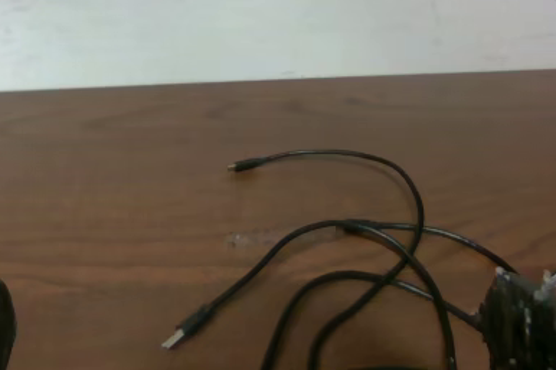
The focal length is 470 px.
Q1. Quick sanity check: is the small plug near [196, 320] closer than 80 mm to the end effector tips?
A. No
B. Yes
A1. A. No

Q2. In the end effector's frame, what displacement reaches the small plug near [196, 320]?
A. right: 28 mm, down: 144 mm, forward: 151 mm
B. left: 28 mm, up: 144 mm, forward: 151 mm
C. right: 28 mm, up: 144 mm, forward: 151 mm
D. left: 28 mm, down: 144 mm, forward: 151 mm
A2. D. left: 28 mm, down: 144 mm, forward: 151 mm

